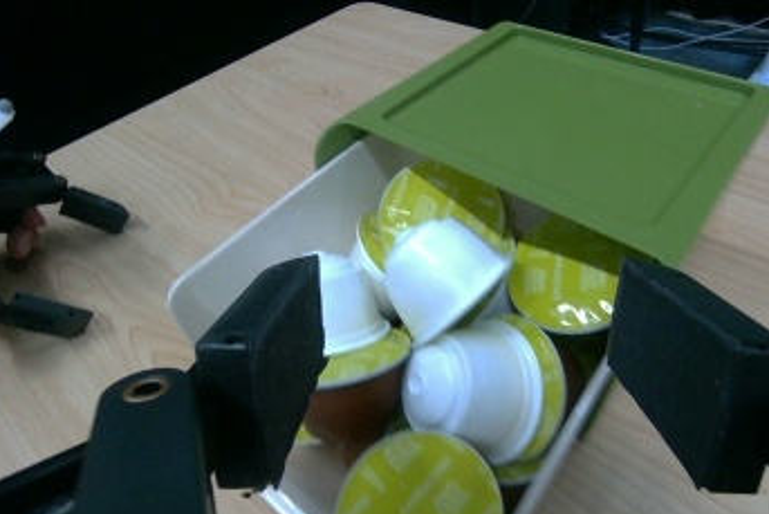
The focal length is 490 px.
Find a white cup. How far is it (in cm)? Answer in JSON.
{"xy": [474, 389], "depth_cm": 15.9}
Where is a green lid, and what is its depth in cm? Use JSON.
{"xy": [606, 131], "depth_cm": 19.2}
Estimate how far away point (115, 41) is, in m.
0.79
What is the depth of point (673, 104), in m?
0.20
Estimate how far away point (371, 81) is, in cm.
49.3
